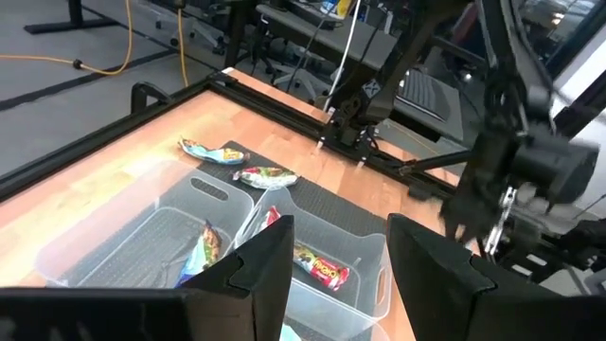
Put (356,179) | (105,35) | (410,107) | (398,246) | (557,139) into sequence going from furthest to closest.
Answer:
(105,35) > (410,107) > (356,179) > (557,139) > (398,246)

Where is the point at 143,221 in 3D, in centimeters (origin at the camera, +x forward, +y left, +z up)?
(41.7, 22.2, -6.5)

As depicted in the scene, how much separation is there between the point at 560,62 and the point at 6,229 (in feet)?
12.756

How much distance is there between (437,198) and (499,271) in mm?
739

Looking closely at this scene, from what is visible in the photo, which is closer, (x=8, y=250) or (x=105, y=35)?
(x=8, y=250)

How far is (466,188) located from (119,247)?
1.561ft

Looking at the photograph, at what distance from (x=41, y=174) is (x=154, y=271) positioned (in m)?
0.213

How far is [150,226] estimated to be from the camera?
1.361 ft

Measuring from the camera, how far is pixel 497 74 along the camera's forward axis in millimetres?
423

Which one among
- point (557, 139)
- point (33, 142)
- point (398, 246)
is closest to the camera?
point (398, 246)

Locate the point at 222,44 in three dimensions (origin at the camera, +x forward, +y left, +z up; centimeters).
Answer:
(306.0, 83.1, 128.8)

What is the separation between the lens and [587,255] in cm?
71.3

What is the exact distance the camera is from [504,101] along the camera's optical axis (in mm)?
406

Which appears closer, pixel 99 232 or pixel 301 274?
pixel 99 232

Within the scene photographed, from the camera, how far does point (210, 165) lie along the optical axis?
54.7 centimetres

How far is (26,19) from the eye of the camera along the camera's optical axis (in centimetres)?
224.2

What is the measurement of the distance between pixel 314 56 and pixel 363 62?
183 millimetres

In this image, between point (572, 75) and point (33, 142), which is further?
point (572, 75)

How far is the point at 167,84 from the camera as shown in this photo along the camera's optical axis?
7.410ft

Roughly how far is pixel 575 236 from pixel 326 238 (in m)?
0.654

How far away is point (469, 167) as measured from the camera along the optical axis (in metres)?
0.447

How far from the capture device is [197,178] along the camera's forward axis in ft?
1.380

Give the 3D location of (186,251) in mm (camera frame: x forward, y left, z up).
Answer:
(406, 159, -104)
